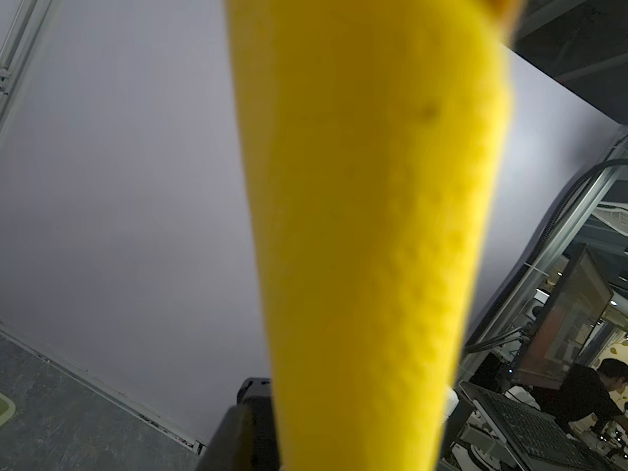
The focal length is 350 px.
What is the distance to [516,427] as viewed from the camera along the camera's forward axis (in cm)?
69.9

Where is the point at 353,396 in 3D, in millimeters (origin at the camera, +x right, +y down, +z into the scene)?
(7, 27, 66)

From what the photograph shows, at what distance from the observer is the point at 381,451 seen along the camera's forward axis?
0.07 metres

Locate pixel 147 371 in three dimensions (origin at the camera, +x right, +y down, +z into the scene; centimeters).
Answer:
(-34.6, 26.2, 72.6)

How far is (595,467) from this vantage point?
2.621 ft

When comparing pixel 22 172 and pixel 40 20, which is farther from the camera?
pixel 22 172

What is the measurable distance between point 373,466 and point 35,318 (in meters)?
0.86

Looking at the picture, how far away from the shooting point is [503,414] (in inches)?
27.86

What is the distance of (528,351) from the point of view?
22.80 inches

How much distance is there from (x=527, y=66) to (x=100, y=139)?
812 millimetres

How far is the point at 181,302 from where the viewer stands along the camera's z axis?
0.71 m

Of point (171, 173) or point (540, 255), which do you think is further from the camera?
point (540, 255)

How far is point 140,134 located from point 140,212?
5.46 inches

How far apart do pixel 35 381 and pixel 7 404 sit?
0.529ft

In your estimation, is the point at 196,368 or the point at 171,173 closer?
the point at 171,173

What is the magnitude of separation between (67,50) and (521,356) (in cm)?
92.0

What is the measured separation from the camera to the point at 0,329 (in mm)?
659

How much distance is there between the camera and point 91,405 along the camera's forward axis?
2.112ft

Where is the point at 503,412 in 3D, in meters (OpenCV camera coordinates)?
(0.356, 0.313, 0.713)

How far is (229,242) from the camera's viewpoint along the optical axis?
0.70m

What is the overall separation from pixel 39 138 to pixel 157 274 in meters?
0.33
